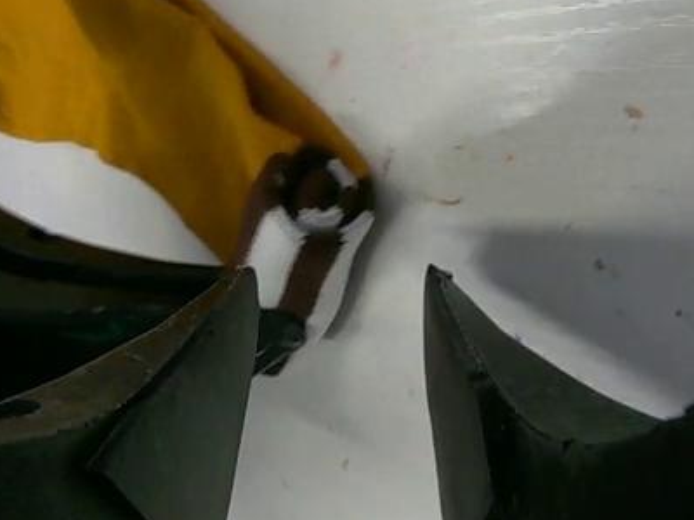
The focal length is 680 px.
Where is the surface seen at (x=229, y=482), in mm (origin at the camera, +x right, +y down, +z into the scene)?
(-21, 40, 126)

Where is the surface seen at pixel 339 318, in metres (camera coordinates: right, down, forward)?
(-0.002, 0.017, 0.206)

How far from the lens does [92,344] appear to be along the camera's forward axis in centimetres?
19.0

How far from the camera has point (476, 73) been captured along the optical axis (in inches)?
5.12

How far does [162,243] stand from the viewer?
281 mm

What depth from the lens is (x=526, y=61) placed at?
4.76 inches

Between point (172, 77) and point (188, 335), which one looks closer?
point (188, 335)

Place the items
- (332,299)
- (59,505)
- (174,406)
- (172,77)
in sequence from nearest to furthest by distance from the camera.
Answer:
(59,505)
(174,406)
(332,299)
(172,77)

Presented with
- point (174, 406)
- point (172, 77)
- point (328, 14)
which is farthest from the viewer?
point (172, 77)

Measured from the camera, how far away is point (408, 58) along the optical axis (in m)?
0.141

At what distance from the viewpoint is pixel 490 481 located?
0.229ft

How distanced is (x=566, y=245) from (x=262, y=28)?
0.313ft

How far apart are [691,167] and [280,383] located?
0.178 meters

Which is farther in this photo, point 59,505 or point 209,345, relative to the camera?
point 209,345

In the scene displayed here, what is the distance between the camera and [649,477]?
0.129 ft

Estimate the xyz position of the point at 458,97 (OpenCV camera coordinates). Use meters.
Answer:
(0.023, -0.033, 0.136)

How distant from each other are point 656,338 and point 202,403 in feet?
0.271

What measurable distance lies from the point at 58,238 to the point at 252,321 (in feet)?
0.302

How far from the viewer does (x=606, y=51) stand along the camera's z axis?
0.109 metres

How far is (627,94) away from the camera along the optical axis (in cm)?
11.0

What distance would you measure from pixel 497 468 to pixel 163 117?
17.7 cm

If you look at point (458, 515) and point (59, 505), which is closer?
point (59, 505)

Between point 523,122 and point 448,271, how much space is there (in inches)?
1.80
